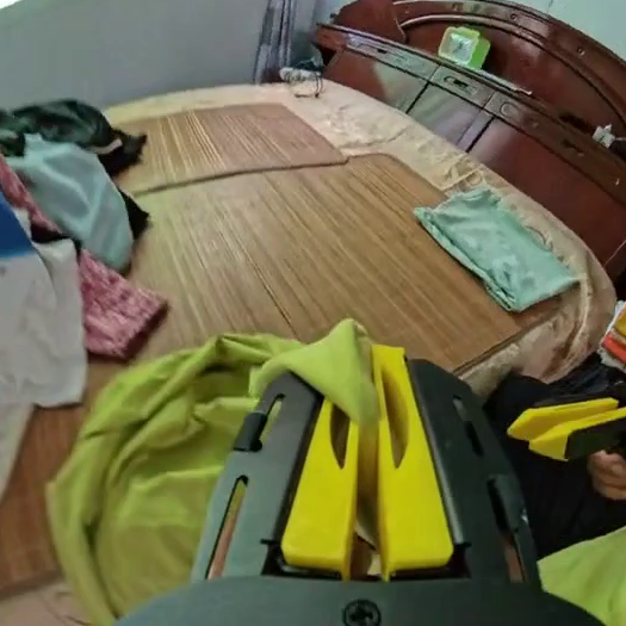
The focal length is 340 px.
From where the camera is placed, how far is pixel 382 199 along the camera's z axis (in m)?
1.124

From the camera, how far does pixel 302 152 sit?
1.323m

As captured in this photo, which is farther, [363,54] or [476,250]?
[363,54]

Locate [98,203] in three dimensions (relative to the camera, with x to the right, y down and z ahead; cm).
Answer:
(-55.0, -28.7, 75.3)

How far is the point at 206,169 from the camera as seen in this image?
1.130m

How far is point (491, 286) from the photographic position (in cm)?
84.4

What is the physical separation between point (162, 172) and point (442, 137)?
126.1cm

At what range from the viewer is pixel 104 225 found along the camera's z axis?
756mm

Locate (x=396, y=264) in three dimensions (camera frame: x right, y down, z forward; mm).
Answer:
(224, -137, 895)

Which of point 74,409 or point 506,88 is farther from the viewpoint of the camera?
point 506,88

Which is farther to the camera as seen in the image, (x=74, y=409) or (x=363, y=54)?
(x=363, y=54)

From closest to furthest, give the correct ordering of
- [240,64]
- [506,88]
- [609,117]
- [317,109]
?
[609,117] → [506,88] → [317,109] → [240,64]

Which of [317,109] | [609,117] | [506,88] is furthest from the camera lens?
[317,109]

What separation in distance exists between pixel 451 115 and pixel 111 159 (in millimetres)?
1484

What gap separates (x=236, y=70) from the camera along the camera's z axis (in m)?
2.671

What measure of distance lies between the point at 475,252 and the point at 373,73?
1562 millimetres

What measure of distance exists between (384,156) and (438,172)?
253mm

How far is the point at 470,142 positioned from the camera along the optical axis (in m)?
1.359

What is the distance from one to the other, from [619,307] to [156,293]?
4.769 feet

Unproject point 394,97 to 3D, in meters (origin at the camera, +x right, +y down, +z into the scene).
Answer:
(0.415, -1.251, 1.687)

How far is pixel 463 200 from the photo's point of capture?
46.48 inches

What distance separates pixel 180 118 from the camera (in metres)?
1.472

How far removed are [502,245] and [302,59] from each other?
252.0 centimetres
